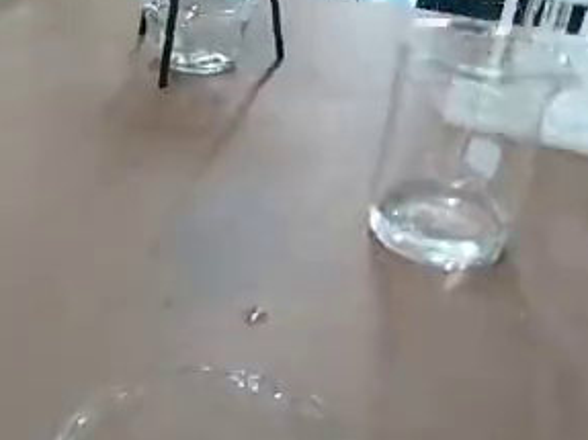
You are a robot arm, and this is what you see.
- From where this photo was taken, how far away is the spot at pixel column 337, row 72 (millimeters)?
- 605mm.
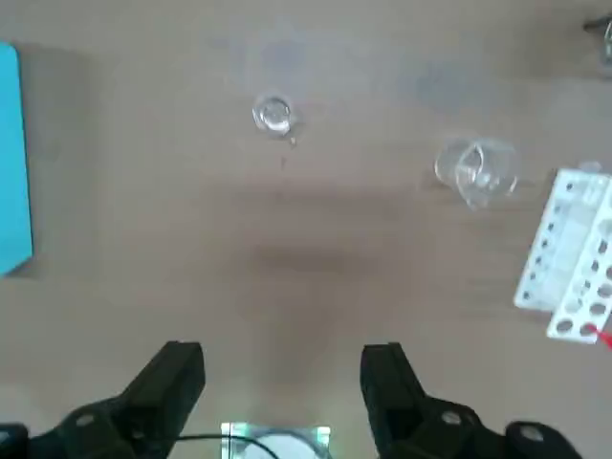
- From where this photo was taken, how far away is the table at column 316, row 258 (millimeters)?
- 573mm.
